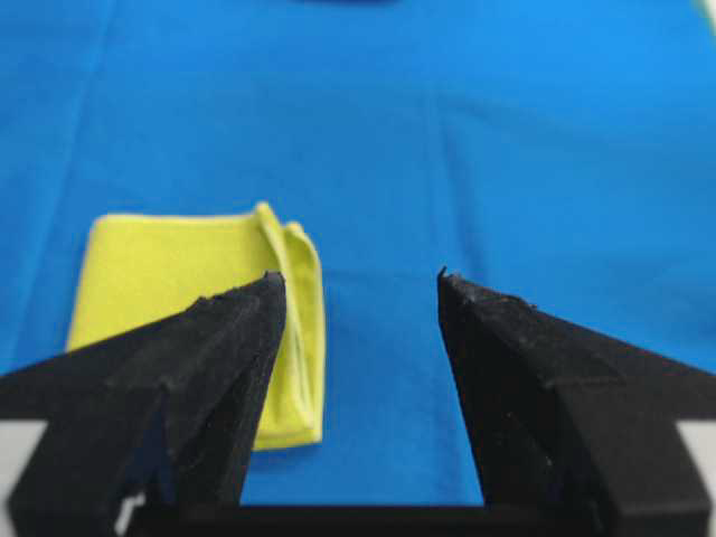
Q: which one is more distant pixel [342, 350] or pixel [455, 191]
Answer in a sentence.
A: Comparing pixel [342, 350] with pixel [455, 191], the object at greater depth is pixel [455, 191].
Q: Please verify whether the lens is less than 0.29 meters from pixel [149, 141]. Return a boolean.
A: False
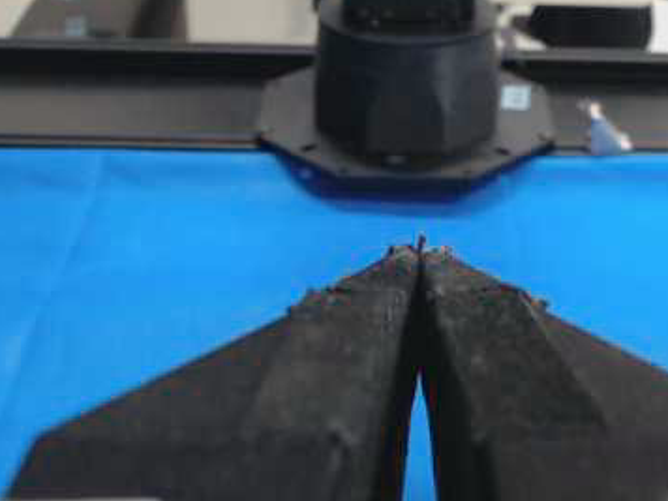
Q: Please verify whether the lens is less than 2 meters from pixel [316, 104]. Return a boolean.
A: True
